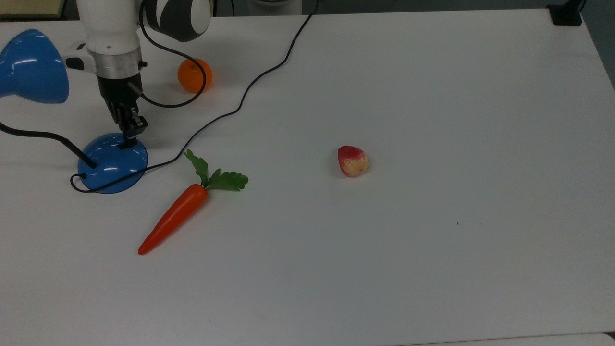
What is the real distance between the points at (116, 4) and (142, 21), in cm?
8.4
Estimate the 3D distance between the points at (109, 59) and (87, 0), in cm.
9.8
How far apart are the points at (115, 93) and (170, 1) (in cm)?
19.5
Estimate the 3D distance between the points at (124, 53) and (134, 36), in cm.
3.5
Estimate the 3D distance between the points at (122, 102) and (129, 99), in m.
0.014
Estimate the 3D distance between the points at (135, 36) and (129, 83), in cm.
8.9
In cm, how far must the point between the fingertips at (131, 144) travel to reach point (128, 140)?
2.3
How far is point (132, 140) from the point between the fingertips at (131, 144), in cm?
2.8
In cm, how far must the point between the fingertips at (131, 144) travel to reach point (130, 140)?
2.8
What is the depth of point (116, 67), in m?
0.731
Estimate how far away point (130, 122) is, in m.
0.849
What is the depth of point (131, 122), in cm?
85.0
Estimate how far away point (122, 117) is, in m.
0.825
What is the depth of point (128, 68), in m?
0.743
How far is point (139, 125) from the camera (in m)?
0.812
